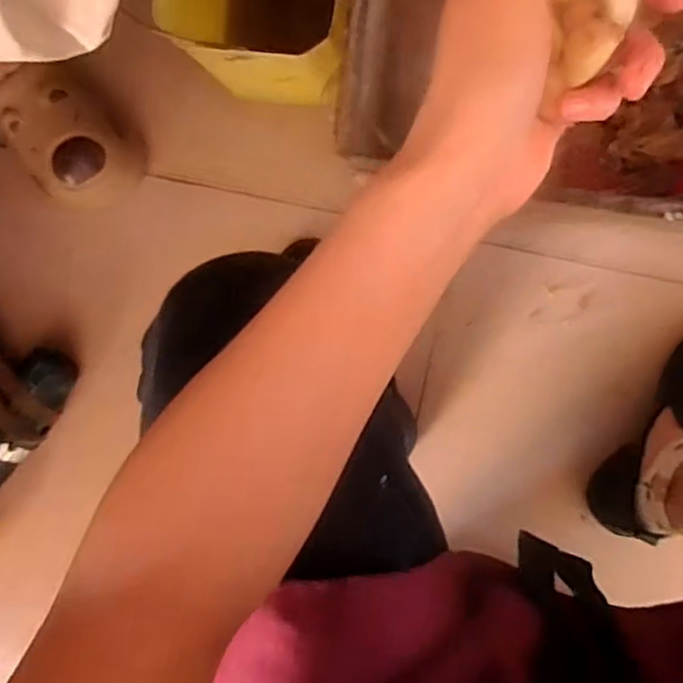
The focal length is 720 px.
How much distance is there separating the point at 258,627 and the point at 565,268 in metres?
0.507

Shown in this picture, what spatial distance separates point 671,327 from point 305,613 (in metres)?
0.530

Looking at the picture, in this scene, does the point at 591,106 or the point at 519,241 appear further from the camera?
the point at 519,241

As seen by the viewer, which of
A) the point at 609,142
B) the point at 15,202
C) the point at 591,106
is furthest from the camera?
the point at 15,202

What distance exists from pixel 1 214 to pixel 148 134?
0.174 m

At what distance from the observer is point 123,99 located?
0.708 m

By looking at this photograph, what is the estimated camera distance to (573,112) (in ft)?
0.809

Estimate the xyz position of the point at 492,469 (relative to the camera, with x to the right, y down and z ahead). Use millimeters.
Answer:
(156, 130, 754)

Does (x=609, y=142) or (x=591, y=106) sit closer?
(x=591, y=106)

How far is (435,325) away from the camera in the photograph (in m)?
0.741

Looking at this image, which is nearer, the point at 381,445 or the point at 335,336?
the point at 335,336

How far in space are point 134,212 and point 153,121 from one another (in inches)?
3.90

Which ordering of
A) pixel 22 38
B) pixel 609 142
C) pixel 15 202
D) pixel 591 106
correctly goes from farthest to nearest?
pixel 15 202
pixel 609 142
pixel 22 38
pixel 591 106

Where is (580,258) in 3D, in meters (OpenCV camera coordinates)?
(0.242, -0.085, 0.719)

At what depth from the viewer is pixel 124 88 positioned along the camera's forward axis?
704 millimetres

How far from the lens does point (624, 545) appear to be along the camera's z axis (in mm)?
738

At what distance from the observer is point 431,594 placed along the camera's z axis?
395 millimetres

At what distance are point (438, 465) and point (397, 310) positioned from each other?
52.2 centimetres

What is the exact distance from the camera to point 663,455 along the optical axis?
0.640m

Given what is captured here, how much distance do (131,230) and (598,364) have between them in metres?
0.510

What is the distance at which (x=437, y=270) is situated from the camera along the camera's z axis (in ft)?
0.826

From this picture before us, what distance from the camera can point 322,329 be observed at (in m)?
0.253

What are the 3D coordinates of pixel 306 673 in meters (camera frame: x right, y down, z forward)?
(-0.016, 0.151, 0.344)
